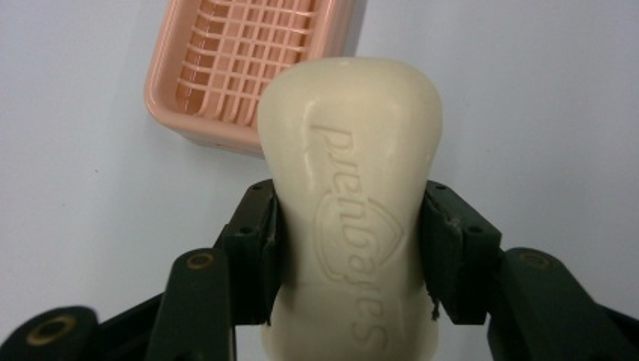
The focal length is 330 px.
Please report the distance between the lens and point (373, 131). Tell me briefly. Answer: The camera is 8.1 cm from point (373, 131).
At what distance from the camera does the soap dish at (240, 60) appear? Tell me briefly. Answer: I'd say 17.7 cm.
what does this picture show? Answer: a black gripper has a cream-colored bar of soap with raised lettering between its fingers, above a pale surface with a pink slatted tray on it.
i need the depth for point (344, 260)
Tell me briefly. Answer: 8.1 cm, roughly.
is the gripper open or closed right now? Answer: it's partly open, with its fingers closed around the sides of a cream-colored bar.
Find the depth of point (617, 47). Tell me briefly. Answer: Looks like 16.3 cm.
